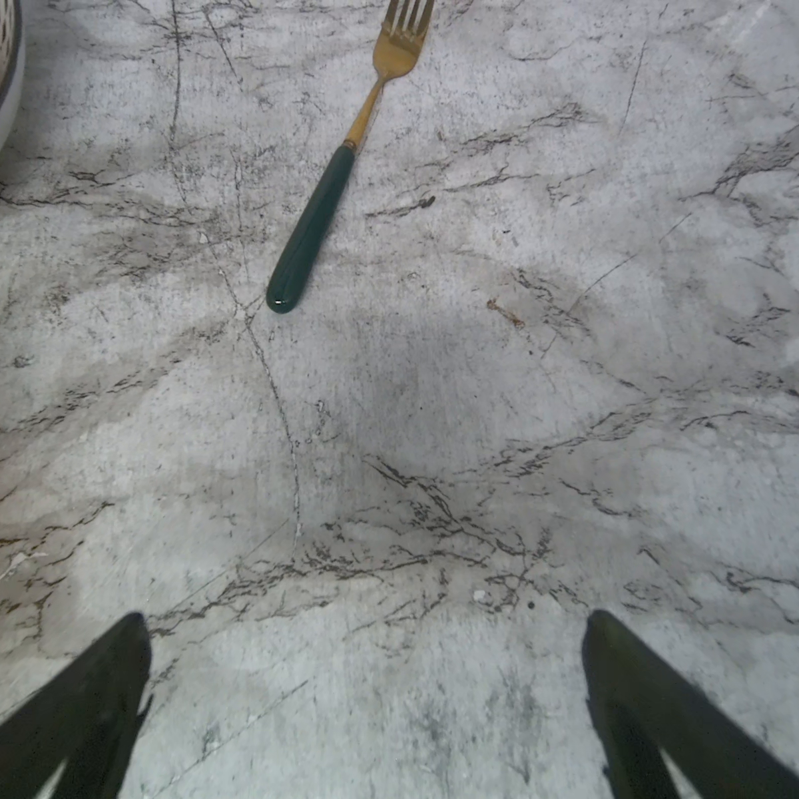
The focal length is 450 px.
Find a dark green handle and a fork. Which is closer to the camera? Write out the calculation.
Dark green handle: at (297, 259), depth ≈ 20.2 cm
Fork: at (403, 51), depth ≈ 24.4 cm
Depths: 20.2 < 24.4
Closer: dark green handle
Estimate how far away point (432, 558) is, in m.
0.176
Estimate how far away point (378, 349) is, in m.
0.200
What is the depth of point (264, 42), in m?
0.249
